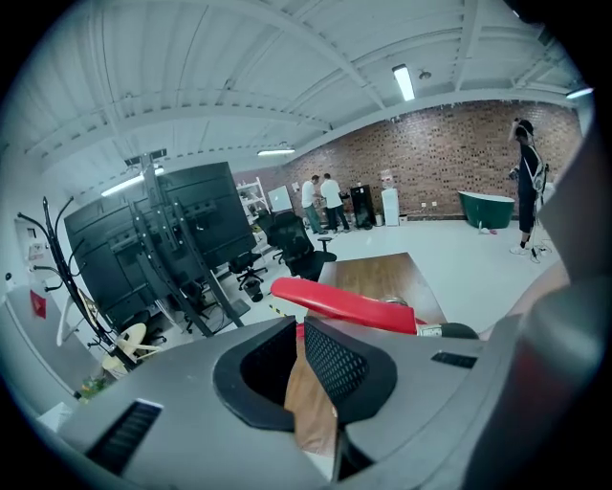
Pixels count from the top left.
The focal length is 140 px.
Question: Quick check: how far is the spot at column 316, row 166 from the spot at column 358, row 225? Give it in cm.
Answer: The Euclidean distance from the spot at column 316, row 166 to the spot at column 358, row 225 measures 230.1cm.

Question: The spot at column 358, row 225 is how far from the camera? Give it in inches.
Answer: The range from the camera to the spot at column 358, row 225 is 145.8in.

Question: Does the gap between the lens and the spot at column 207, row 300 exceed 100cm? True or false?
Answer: true

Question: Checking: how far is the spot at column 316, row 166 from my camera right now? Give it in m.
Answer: Relative to the camera, the spot at column 316, row 166 sits at a depth of 4.280m.

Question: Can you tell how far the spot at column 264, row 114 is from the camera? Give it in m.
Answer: The camera sees the spot at column 264, row 114 at a depth of 2.020m.

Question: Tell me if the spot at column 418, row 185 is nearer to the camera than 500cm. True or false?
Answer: true

